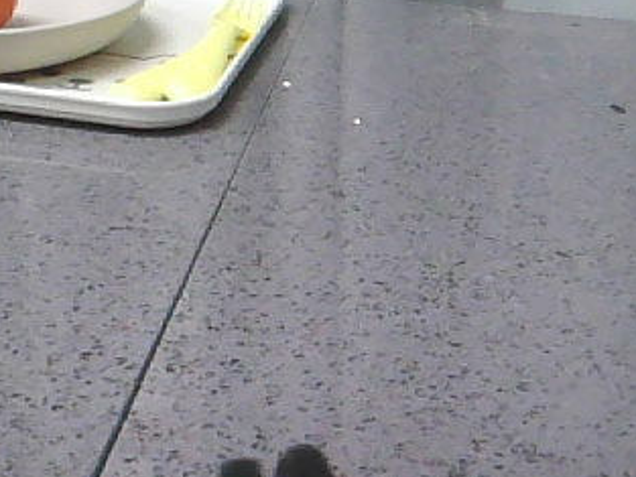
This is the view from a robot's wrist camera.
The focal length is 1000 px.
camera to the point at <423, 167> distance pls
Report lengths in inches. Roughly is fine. 16in
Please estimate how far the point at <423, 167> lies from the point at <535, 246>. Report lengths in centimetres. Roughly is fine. 7cm
